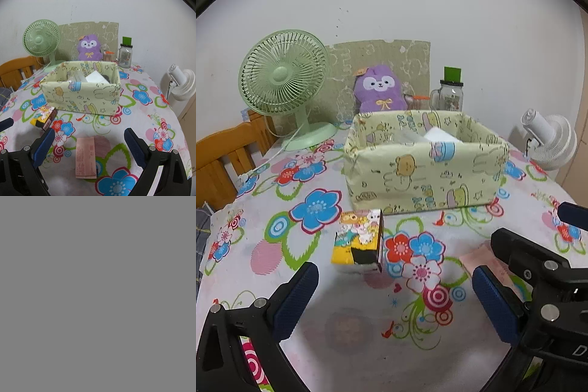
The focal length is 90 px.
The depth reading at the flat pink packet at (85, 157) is 6.0 in.
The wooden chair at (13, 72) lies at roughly 23.3 in from the camera.
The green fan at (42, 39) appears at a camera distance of 12.5 in.
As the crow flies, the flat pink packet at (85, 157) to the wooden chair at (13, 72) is 38.5 in.
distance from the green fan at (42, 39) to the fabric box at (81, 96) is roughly 14.8 in
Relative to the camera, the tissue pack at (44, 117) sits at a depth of 8.1 in.
